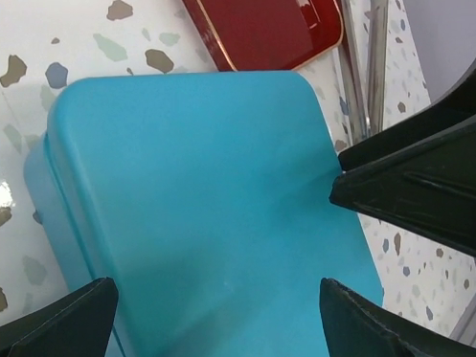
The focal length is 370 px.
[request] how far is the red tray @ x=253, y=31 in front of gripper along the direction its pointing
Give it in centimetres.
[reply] The red tray @ x=253, y=31 is 24.6 cm ahead.
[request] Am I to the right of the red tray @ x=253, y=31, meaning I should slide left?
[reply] no
